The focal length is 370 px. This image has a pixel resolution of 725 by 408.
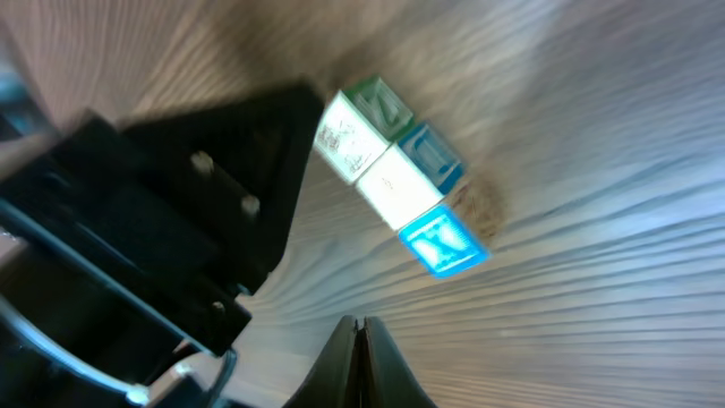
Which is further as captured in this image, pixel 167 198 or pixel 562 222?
pixel 562 222

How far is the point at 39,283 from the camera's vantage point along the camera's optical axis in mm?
95

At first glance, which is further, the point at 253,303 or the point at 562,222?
the point at 253,303

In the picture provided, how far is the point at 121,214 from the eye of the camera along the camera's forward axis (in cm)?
9.0

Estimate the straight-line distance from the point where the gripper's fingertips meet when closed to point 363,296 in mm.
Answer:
171

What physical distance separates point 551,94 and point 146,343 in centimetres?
15.6

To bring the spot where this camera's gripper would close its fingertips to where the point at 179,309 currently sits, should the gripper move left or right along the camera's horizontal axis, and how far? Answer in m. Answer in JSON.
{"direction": "left", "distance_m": 0.045}

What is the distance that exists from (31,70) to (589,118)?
0.517 meters

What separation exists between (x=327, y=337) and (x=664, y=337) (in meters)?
0.239

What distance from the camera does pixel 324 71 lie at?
0.182 meters

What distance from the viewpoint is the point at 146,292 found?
0.089 meters

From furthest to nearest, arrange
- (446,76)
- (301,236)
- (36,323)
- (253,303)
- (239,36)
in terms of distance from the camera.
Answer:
1. (253,303)
2. (301,236)
3. (239,36)
4. (446,76)
5. (36,323)

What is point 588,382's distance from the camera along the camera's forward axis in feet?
0.624

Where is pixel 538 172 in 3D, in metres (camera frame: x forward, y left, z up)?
(0.149, -0.073, 0.012)

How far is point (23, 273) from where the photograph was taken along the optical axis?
0.096 m

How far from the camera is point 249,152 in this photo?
0.461ft

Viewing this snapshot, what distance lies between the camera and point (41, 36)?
0.334 meters

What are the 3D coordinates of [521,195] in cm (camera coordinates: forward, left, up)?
(15.9, -7.0, 0.3)

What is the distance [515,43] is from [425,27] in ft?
0.116

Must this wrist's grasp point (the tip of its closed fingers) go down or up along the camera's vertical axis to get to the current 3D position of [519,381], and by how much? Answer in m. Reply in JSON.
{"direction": "down", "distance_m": 0.073}

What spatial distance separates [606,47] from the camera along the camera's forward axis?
11.7 centimetres

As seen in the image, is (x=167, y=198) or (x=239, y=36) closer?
(x=167, y=198)

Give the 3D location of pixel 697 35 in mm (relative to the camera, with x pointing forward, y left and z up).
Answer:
(105, -97, 48)

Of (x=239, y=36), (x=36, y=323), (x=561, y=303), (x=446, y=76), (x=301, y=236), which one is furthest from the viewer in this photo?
(x=301, y=236)

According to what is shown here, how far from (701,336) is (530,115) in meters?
0.113

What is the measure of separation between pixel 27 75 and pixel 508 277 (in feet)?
1.724

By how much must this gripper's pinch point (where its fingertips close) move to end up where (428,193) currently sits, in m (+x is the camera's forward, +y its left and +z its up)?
(0.051, -0.028, 0.039)
